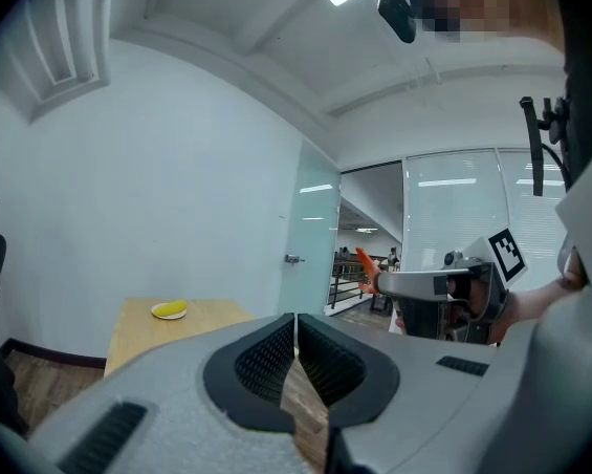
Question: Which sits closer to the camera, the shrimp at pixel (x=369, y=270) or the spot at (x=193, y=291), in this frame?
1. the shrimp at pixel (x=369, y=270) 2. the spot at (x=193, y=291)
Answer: 1

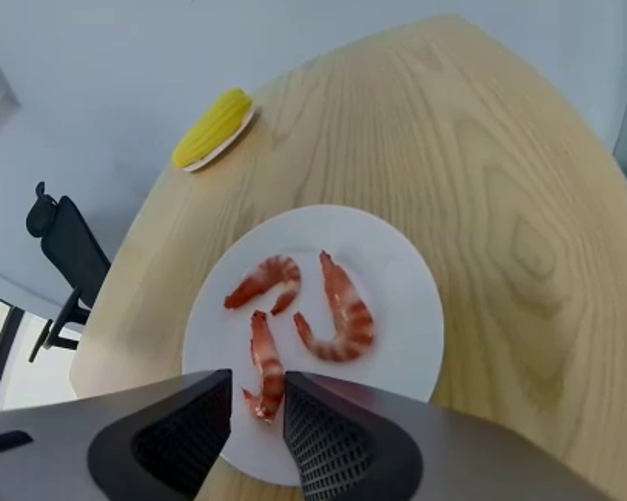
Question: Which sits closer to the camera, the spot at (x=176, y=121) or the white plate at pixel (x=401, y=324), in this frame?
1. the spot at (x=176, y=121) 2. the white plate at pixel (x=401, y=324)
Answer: 2

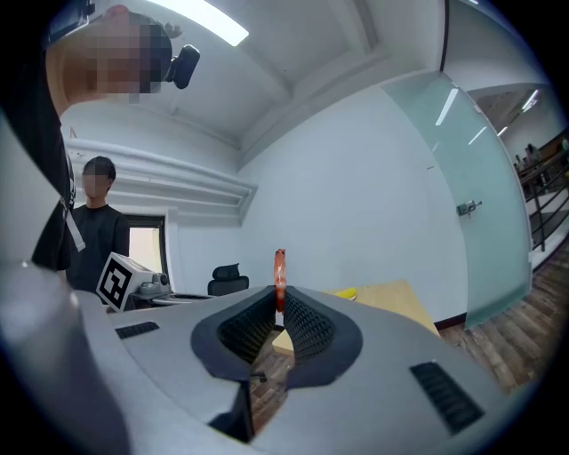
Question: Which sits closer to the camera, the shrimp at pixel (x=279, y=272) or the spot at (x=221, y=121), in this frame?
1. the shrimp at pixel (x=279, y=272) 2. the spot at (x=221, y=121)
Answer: 1

